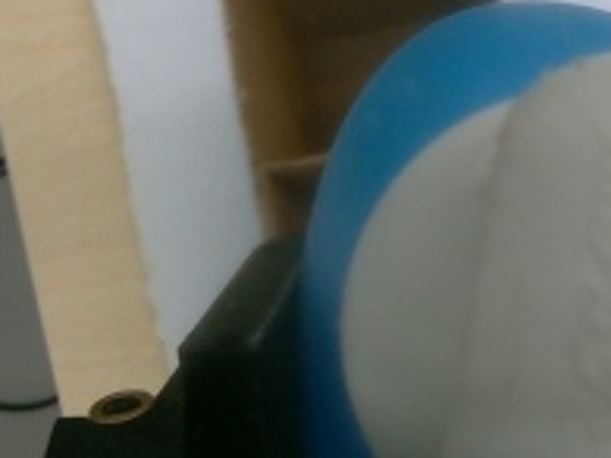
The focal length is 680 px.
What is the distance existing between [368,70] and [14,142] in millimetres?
231

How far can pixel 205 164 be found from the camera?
432 mm

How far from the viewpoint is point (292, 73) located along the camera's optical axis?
35.8cm

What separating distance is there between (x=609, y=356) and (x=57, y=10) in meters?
0.473

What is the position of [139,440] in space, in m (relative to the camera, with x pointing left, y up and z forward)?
(0.016, -0.021, 0.070)

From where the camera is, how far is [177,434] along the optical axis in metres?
0.070

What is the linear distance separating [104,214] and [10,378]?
787mm

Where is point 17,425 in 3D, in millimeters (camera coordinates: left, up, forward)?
(429, -301, 1128)

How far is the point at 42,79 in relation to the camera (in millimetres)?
469

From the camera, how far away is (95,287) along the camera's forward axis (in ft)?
1.492

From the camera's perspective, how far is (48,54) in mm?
469

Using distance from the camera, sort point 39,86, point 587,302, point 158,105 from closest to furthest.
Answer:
point 587,302 < point 158,105 < point 39,86

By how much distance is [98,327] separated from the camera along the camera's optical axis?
1.487 feet

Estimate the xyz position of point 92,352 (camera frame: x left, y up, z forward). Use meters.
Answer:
(0.129, -0.078, 0.454)

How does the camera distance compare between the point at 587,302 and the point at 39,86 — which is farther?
the point at 39,86

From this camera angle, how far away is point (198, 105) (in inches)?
17.09

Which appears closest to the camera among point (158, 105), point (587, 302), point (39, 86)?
point (587, 302)

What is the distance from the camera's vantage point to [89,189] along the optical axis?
45.8 cm

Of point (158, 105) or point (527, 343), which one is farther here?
point (158, 105)

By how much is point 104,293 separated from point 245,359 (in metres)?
0.396

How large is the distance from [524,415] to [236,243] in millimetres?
372
